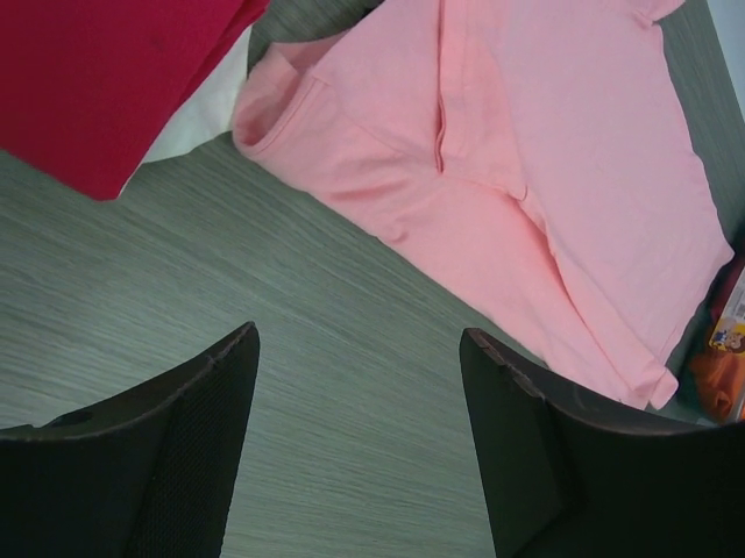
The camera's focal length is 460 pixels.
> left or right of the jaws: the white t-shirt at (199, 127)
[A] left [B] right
[A] left
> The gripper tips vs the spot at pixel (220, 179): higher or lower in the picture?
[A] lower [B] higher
[A] lower
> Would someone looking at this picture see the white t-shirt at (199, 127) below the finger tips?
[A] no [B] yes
[A] no
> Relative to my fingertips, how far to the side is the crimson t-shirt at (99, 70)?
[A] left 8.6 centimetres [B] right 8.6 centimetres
[A] left 8.6 centimetres
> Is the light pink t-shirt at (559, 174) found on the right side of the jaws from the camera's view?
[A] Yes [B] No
[A] Yes
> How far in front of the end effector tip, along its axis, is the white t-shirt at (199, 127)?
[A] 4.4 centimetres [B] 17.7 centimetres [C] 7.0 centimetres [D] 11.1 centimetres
[D] 11.1 centimetres
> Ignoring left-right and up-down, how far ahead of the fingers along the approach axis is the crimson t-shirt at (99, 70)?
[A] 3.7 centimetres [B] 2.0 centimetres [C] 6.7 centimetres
[C] 6.7 centimetres
